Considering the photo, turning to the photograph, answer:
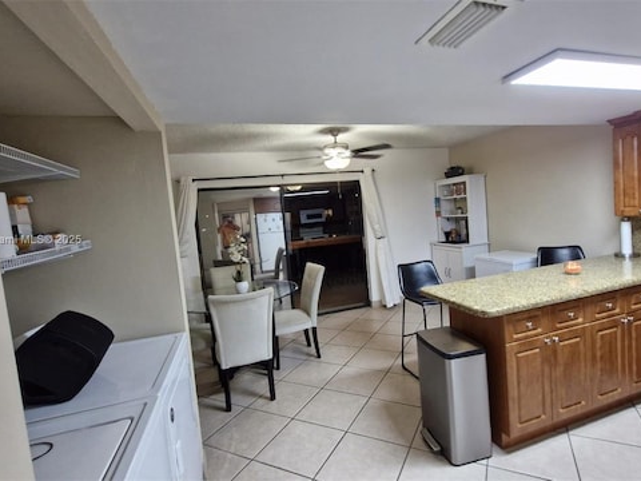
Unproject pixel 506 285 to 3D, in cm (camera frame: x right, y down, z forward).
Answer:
(121, 29, 228)

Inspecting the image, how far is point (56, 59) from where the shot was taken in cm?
123

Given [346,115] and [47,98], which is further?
[346,115]

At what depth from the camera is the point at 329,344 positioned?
3.98m

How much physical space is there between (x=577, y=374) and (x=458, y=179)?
3221 mm

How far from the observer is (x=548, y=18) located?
1197 mm

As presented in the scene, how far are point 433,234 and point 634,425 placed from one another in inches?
138

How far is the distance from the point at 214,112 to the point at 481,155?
12.8ft

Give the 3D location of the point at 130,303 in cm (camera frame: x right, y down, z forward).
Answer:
(-99, 33, 196)

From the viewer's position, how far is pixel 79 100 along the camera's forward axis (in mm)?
1619

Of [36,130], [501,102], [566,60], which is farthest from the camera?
[501,102]

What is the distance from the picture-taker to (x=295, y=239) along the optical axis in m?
5.09

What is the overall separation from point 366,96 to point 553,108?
141 cm

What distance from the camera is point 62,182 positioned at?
6.05ft

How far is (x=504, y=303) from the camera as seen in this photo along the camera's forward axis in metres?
1.88

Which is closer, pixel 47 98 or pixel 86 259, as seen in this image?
pixel 47 98

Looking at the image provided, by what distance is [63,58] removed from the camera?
43.5 inches

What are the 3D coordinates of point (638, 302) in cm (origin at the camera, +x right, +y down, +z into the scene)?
(205, 40, 223)

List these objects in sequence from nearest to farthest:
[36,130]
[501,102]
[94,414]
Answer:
[94,414] < [36,130] < [501,102]

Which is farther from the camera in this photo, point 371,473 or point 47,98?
point 371,473

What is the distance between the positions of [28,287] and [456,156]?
16.6ft

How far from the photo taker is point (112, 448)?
1060mm

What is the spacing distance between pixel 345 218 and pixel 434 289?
306 cm
